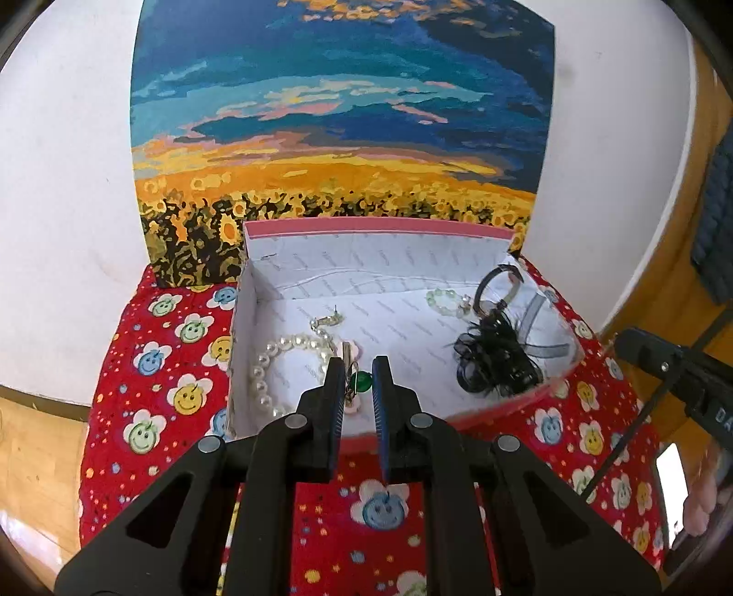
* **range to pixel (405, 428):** 77 millimetres
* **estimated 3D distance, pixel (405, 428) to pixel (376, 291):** 227 millimetres
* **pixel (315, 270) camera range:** 269 millimetres
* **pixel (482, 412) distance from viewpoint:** 156 millimetres
